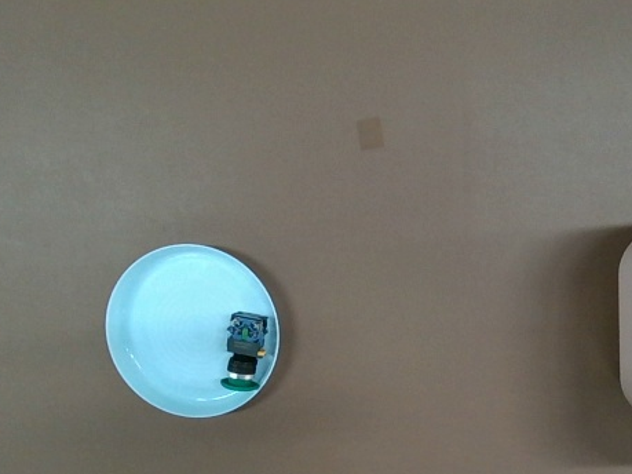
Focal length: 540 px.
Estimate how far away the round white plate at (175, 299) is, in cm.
57.8
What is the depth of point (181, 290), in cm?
56.6
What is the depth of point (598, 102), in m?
0.52
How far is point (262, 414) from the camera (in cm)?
58.5
